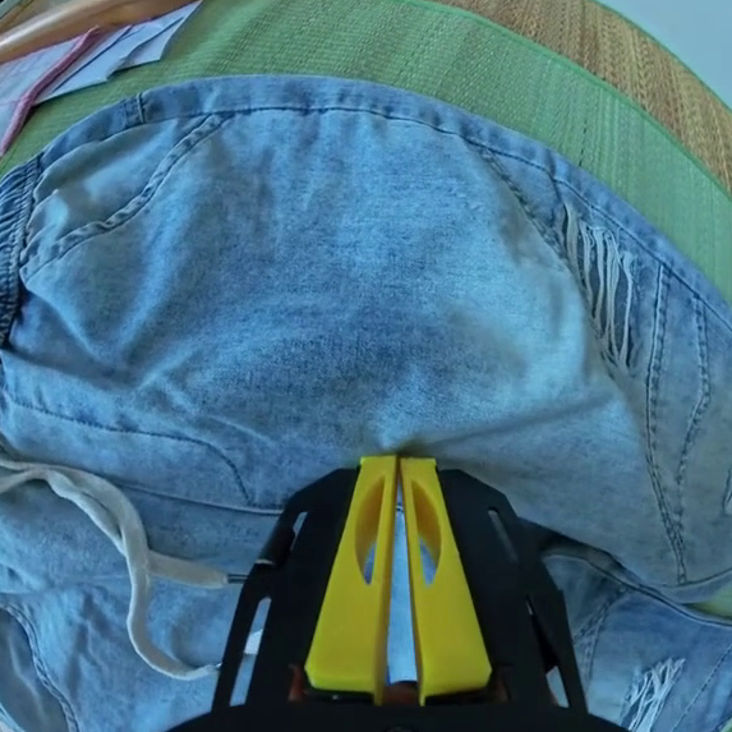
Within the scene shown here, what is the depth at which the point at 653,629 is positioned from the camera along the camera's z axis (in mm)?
178

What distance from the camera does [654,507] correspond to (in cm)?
15.7

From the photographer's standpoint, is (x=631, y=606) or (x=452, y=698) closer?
(x=452, y=698)

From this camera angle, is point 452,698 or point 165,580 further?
point 165,580

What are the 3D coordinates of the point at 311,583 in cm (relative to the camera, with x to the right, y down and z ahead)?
(-1.3, 4.7, 6.9)

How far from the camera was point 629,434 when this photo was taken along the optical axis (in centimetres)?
16.1

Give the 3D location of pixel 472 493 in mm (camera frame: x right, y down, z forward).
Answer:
(31, 36, 96)

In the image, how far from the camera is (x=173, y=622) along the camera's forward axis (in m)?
0.135

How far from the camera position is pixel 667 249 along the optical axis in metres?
0.225

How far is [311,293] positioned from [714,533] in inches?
15.16

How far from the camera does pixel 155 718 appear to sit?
12.3 centimetres

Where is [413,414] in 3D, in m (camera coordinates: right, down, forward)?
(0.021, 0.021, 0.159)

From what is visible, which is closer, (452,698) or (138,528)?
(452,698)

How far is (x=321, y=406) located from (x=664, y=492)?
235mm

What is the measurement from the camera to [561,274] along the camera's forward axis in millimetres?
180

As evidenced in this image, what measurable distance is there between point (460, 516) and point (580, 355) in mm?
123

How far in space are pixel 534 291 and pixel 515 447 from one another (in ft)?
0.264

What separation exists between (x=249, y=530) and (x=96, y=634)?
0.375 feet

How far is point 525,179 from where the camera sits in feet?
0.669

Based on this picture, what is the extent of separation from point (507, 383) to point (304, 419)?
95mm

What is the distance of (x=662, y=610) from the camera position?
17.8cm
